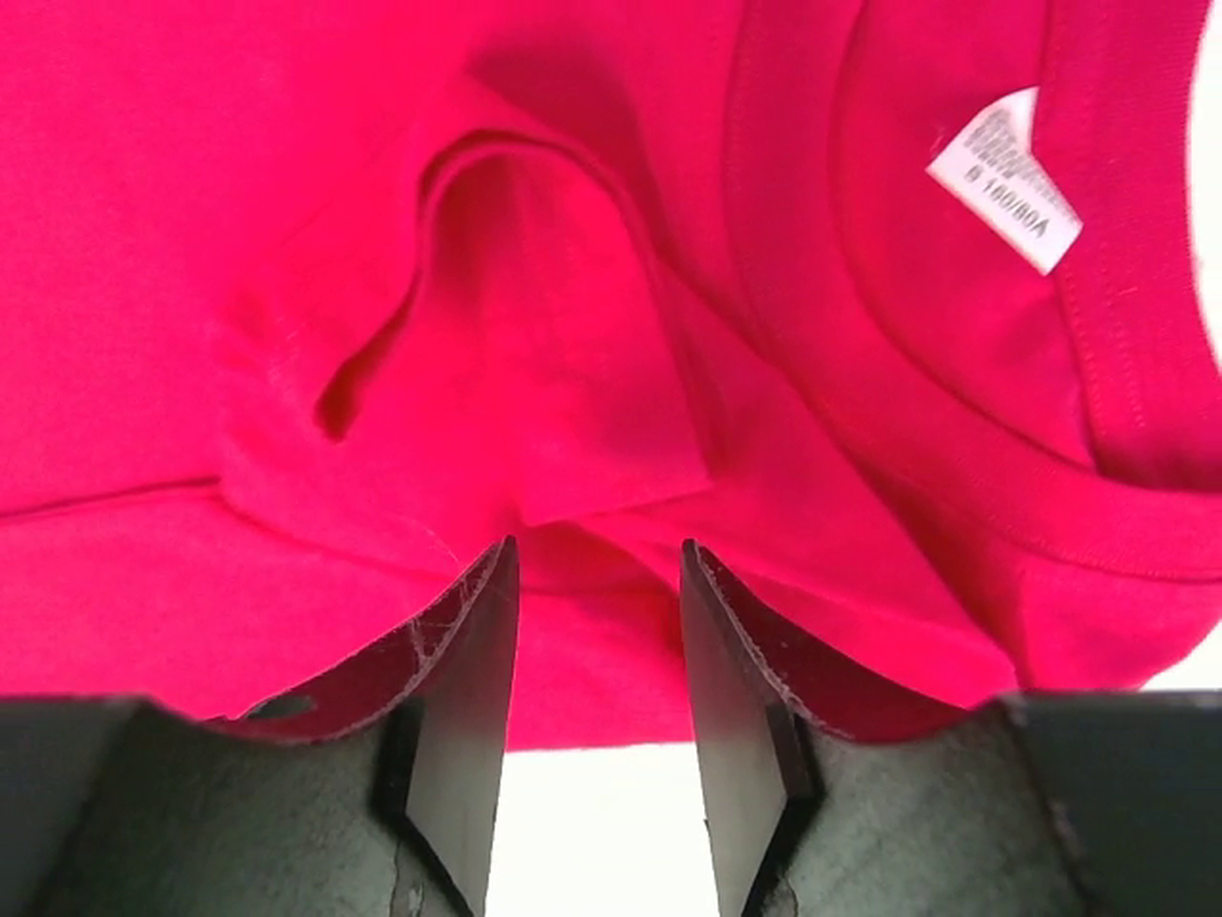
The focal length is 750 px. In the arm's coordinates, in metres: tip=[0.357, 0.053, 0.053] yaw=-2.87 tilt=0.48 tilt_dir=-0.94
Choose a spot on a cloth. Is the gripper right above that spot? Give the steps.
Cloth: pixel (384, 287)
Going straight down, the gripper lands at: (619, 504)
Offset right in the picture: about -0.047 m
Offset up in the picture: about 0.051 m
Picture right, in the arm's axes = (cos(yaw), sin(yaw)) = (cos(-2.87), sin(-2.87)) = (-0.963, -0.268)
Picture up, in the arm's axes = (-sin(yaw), cos(yaw)) = (0.268, -0.963)
Move = offset right * picture right + offset up * picture up = -0.047 * (-0.963, -0.268) + 0.051 * (0.268, -0.963) = (0.059, -0.037) m
Goal = tip + move = (0.357, 0.053) + (0.059, -0.037) = (0.416, 0.016) m
Length of the move = sqrt(0.059^2 + (-0.037)^2) = 0.070 m
Lined up (within 0.02 m)? 0.070 >= 0.02, so no
